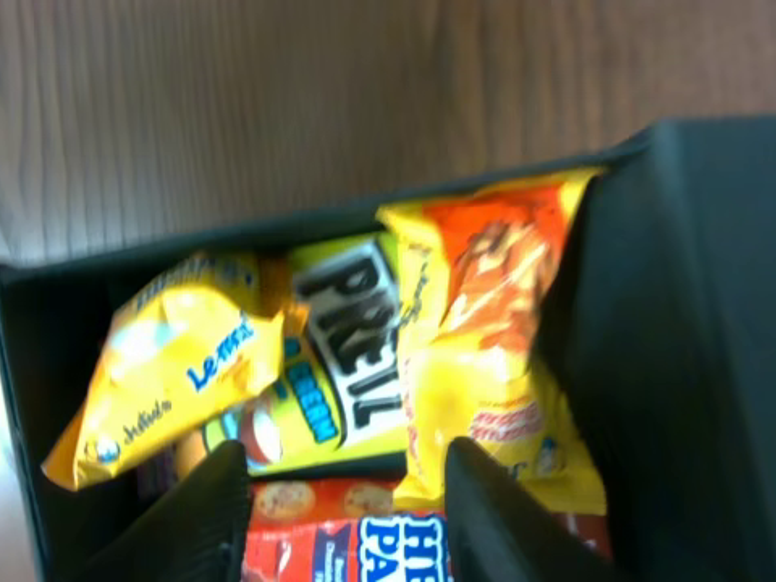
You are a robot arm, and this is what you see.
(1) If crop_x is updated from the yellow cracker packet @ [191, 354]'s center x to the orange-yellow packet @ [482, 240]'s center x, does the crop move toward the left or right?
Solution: right
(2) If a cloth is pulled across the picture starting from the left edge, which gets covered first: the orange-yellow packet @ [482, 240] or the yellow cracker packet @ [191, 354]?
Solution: the yellow cracker packet
